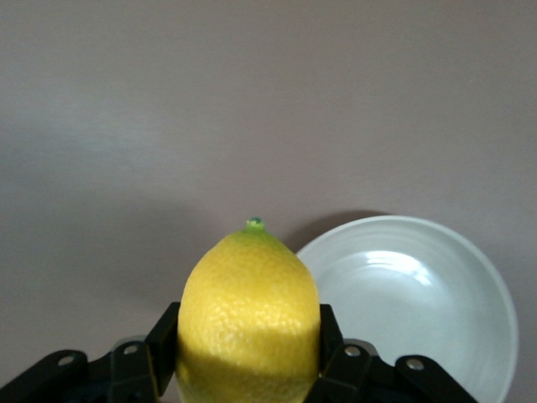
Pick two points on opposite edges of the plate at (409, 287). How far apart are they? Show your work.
Actual span ≈ 17.8 cm
Edges: (303, 247), (517, 337)
Apparent span = √((517 − 303)² + (337 − 247)²) = 232 px
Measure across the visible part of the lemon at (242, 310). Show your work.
Actual span ≈ 5.7 cm
Edges: (179, 310), (319, 310)
Apparent span = 319 − 179 = 140 px
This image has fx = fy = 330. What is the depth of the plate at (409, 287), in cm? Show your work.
Distance = focal length × actual span / apparent span = 330 × 17.8 / 232 = 25.3 cm
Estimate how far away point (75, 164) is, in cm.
25.4
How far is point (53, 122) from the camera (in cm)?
25.2
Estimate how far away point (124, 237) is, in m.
0.258
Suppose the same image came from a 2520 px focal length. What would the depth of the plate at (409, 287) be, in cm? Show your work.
Distance = focal length × actual span / apparent span = 2520 × 17.8 / 232 = 193.3 cm
